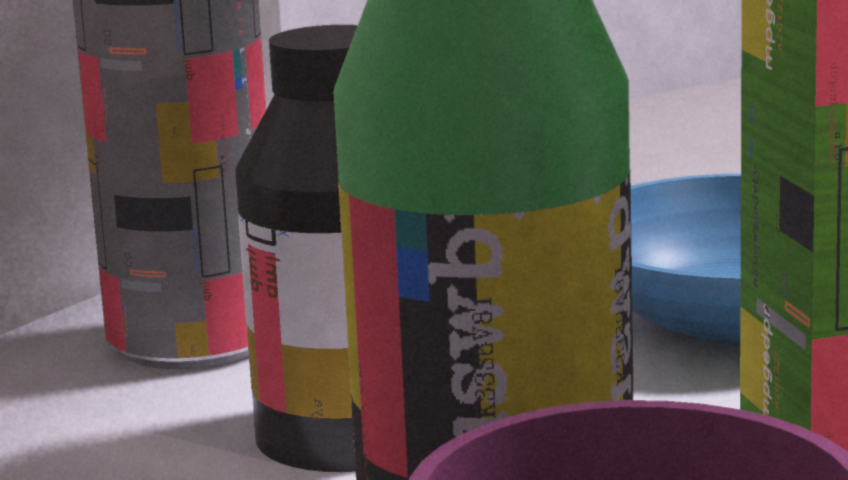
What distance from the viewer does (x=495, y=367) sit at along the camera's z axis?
0.380 meters

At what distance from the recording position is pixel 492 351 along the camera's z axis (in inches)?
14.91

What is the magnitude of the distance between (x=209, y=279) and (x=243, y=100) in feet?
0.172

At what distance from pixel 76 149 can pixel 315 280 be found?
6.62 inches

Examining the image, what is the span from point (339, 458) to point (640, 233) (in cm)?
16.5

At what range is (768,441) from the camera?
1.119 feet

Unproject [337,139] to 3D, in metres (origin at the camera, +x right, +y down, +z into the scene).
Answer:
(-0.017, -0.019, 0.391)

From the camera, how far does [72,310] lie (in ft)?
2.147

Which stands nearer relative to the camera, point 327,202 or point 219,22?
point 327,202

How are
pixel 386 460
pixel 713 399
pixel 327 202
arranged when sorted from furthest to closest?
pixel 713 399 > pixel 327 202 > pixel 386 460

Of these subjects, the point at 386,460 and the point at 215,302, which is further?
the point at 215,302

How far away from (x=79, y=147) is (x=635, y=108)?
317.2 cm

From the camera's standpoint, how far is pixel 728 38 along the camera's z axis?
392.9 cm

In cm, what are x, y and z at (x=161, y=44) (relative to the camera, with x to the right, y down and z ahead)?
(-7.3, -5.4, 56.7)

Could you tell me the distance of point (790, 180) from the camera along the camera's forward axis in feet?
1.540

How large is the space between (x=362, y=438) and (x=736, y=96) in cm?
349.2

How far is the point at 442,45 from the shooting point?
1.206ft

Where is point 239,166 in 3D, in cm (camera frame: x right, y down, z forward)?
(-4.7, -1.9, 52.2)

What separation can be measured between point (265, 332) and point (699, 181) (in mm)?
193

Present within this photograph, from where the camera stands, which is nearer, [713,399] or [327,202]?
[327,202]

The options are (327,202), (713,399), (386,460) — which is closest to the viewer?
(386,460)

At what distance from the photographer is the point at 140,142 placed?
576 millimetres

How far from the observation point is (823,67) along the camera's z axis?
1.474 ft
